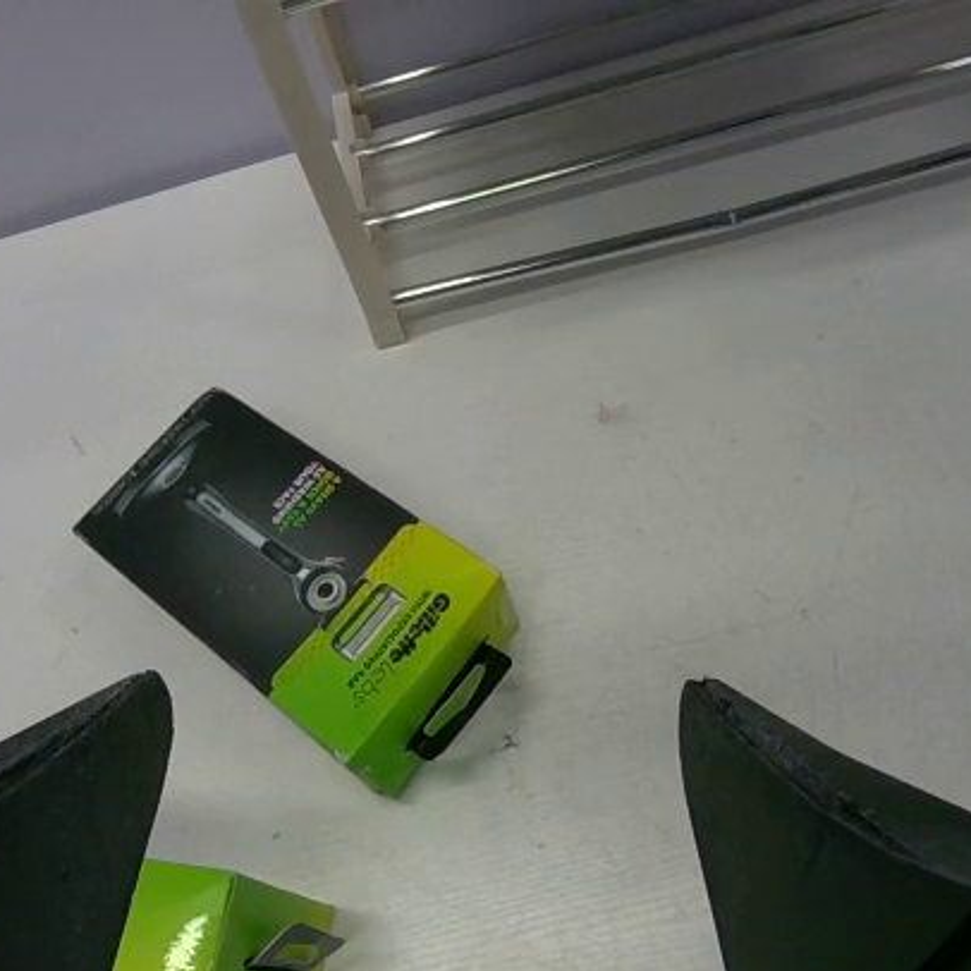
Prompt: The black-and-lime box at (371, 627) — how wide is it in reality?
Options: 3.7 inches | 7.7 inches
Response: 3.7 inches

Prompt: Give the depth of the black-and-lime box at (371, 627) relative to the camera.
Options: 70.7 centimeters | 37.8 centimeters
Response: 37.8 centimeters

